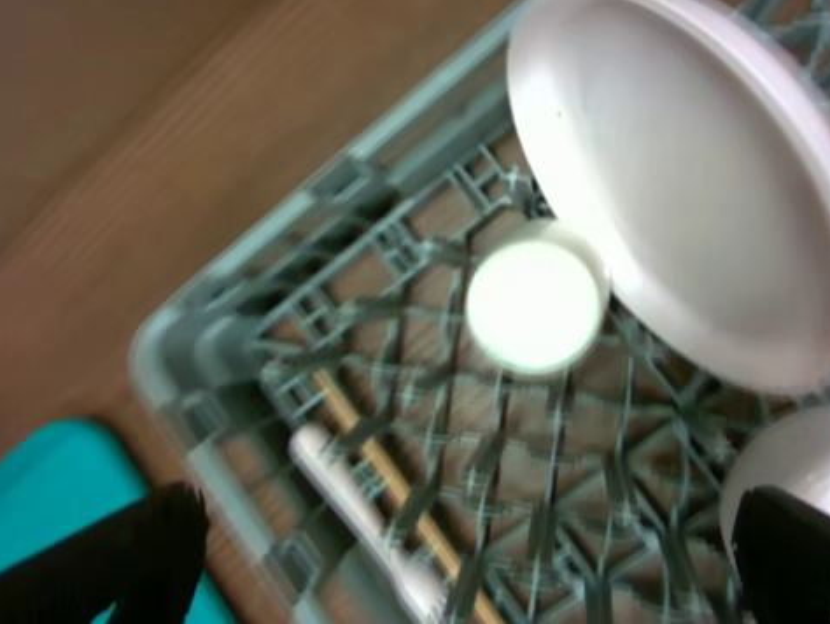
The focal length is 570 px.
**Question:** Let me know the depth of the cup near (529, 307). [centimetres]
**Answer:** 24.2 centimetres

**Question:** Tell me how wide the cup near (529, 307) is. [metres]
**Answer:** 0.066 metres

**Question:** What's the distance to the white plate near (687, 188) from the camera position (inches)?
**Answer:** 9.4 inches

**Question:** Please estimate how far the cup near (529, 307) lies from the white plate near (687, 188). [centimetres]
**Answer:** 8.3 centimetres

